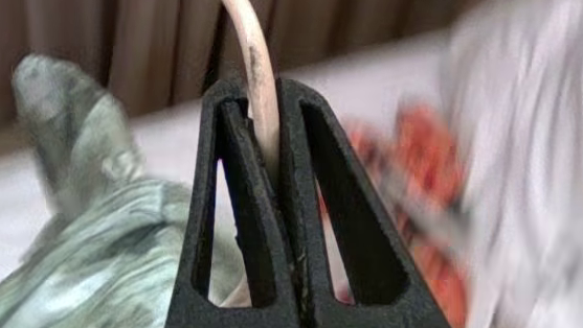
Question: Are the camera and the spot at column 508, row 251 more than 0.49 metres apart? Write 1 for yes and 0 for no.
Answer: 1

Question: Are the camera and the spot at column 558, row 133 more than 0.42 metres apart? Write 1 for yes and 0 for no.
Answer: 1

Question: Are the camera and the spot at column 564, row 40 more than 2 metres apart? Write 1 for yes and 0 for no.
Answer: 0

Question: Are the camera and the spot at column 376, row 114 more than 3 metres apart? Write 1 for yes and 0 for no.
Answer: 0

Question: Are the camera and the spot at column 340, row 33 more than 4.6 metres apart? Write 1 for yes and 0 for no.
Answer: 0

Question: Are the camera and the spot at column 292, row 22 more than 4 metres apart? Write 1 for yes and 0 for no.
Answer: 0

